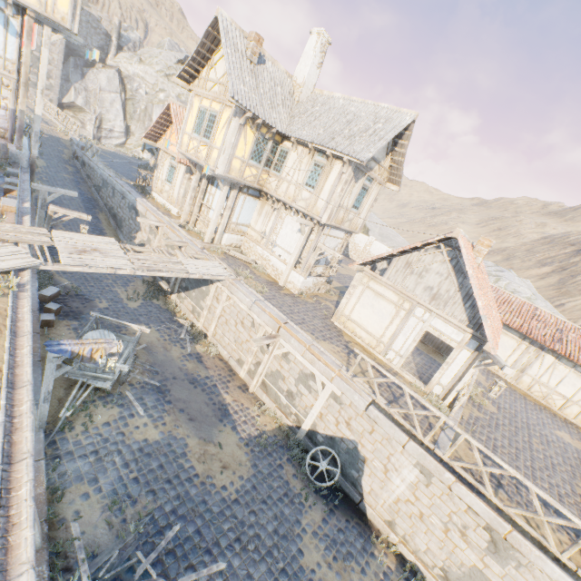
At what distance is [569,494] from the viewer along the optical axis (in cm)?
963

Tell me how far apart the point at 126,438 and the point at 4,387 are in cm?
440

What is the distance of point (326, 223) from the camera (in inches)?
557

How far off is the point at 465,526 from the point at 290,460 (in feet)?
17.5

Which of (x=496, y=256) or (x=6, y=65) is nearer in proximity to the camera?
(x=6, y=65)

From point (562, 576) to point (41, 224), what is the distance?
22.6 meters

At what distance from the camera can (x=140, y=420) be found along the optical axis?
30.3 ft

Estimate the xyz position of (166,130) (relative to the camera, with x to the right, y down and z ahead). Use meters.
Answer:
(-8.24, -10.65, 19.31)

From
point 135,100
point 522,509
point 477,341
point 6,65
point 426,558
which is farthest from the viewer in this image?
point 135,100

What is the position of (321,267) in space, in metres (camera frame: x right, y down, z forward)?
(1.79, -1.32, 16.56)

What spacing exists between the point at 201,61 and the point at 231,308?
11781mm

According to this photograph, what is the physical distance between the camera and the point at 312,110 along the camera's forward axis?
15391 mm

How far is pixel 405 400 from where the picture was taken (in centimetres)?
1055

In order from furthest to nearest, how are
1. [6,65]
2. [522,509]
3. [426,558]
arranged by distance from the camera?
[6,65] → [426,558] → [522,509]

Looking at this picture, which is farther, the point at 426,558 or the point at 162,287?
the point at 162,287

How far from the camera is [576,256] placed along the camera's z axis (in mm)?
55719

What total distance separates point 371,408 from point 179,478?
19.9ft

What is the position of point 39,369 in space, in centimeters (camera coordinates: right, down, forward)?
(-770, 244, 891)

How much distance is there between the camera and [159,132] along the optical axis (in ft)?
63.3

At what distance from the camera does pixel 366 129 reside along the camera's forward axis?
44.0 ft

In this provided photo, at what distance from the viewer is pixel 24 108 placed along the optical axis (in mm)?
14312

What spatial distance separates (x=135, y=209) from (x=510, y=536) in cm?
2237

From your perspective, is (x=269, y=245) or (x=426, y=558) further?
(x=269, y=245)
